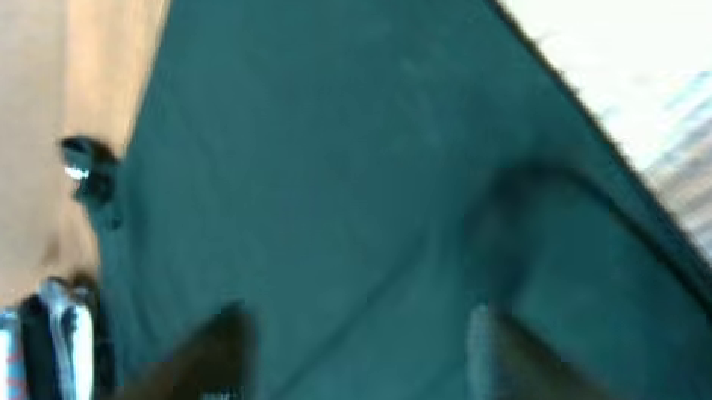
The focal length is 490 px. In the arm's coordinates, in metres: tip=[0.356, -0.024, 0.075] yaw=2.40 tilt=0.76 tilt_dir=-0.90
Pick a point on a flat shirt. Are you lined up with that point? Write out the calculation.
Flat shirt: at (335, 105)
Where the gripper would land if lowered straight down: (552, 196)
Gap right in the picture ≈ -0.101 m
Gap up in the picture ≈ 0.012 m
Picture right, in the arm's axes = (cos(yaw), sin(yaw)) = (cos(2.40), sin(2.40)) = (-0.737, 0.675)
Picture up, in the arm's axes = (-sin(yaw), cos(yaw)) = (-0.675, -0.737)
Move = gap right × picture right + gap up × picture up = -0.101 × (-0.737, 0.675) + 0.012 × (-0.675, -0.737) = (0.066, -0.077) m
Target = tip + move = (0.356, -0.024) + (0.066, -0.077) = (0.422, -0.101) m
Length of the move = √(0.066² + (-0.077)²) = 0.101 m
Lined up (within 0.02 m)? 0.101 ≥ 0.02, so no
